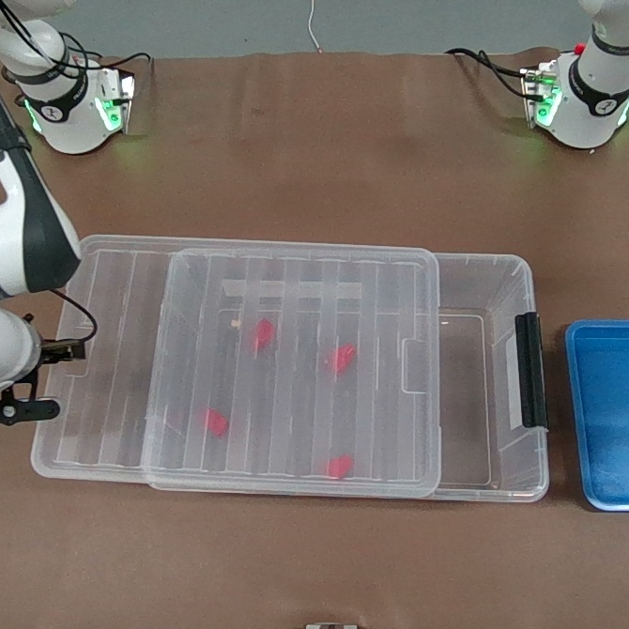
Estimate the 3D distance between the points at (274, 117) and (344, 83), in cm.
17.6
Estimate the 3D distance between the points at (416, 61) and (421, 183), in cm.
32.3
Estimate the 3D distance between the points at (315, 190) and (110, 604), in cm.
85.6
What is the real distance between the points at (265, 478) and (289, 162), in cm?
69.6
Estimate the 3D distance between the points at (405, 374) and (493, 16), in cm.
218.7
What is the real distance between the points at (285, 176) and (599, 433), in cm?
78.5
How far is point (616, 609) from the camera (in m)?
0.977
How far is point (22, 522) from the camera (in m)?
1.044
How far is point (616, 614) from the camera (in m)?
0.974
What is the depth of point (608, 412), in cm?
108.6
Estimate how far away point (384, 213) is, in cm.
124.3
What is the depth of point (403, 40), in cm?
248.7
